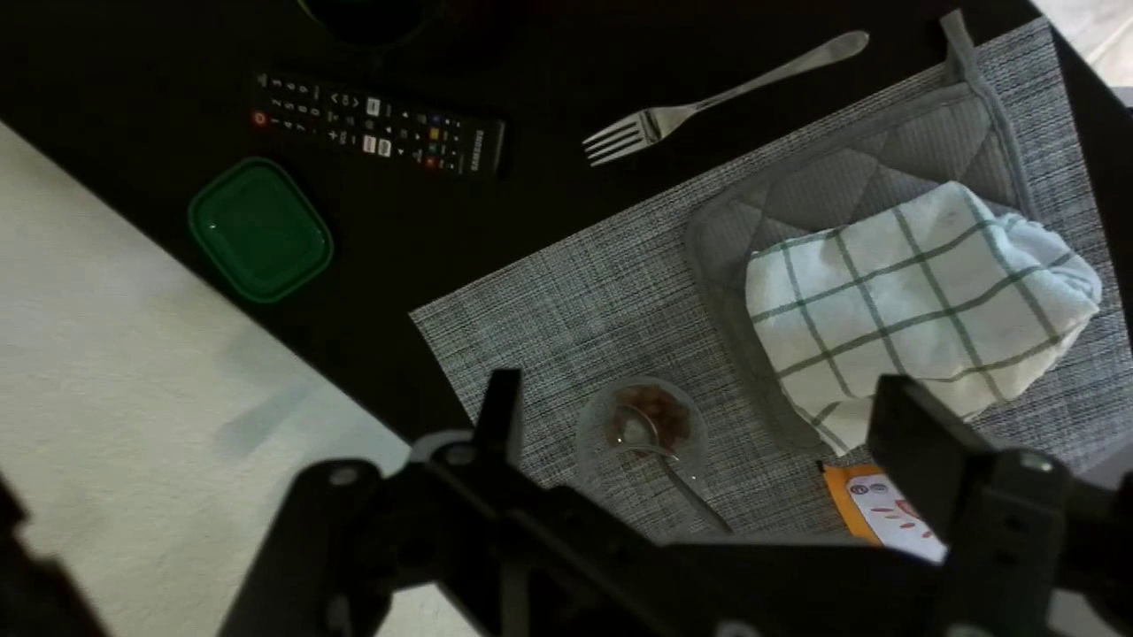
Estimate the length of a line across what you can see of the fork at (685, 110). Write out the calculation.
Real size ≈ 18.1 cm
Opposite edges: (586, 154), (863, 31)
Size in the image = sqrt((863 - 586)^2 + (154 - 31)^2) = 303 px
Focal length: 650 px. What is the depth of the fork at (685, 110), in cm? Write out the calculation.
Distance = focal length * real size / size in the image = 650 * 18.1 / 303 = 38.8 cm
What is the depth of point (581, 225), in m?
0.448
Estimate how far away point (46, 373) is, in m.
0.354
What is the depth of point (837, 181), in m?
0.411
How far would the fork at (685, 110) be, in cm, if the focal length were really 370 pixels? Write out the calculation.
Distance = focal length * real size / size in the image = 370 * 18.1 / 303 = 22.1 cm
